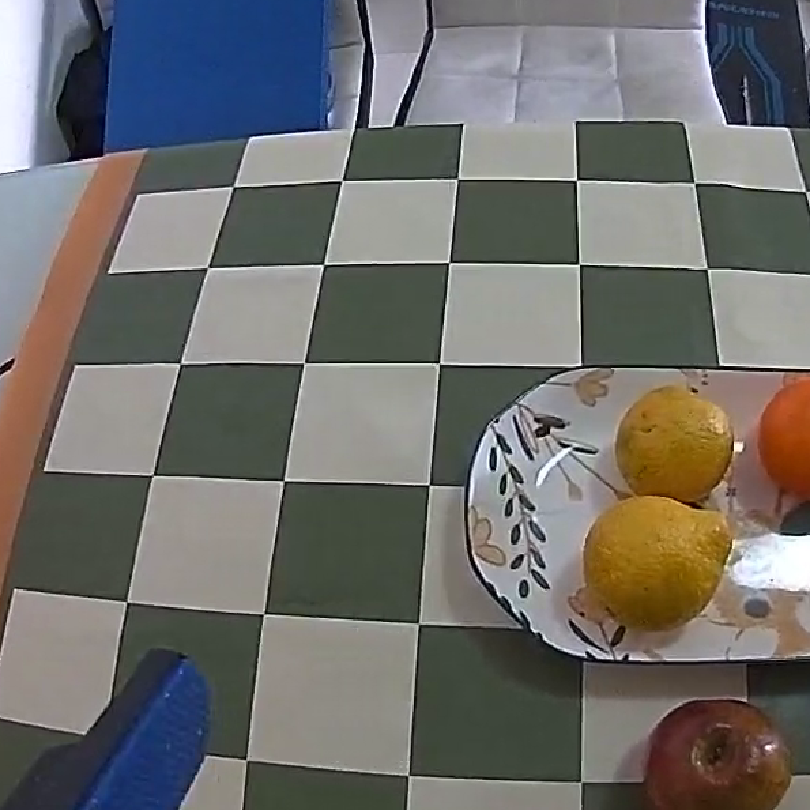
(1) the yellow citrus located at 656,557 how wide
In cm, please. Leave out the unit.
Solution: 5.9
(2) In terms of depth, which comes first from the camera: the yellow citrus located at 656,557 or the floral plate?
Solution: yellow citrus
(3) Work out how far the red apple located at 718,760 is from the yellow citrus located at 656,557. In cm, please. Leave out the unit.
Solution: 8.8
